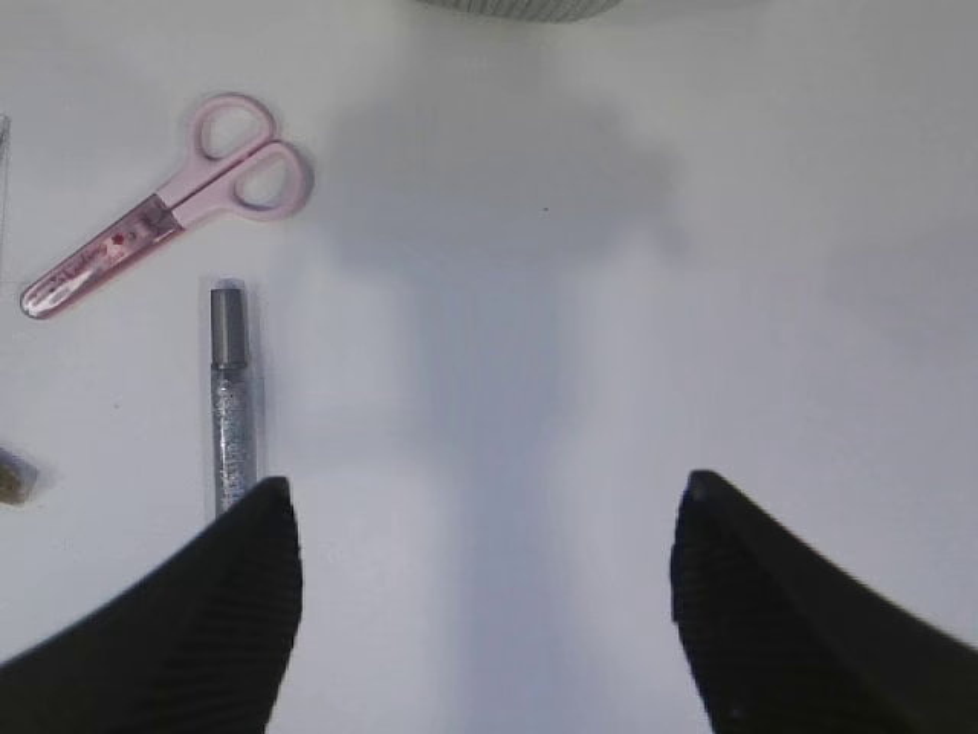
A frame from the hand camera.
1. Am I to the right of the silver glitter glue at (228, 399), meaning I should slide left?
yes
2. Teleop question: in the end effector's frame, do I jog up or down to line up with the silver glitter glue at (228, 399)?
Down.
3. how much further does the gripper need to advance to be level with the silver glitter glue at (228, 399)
Approximately 16.7 cm.
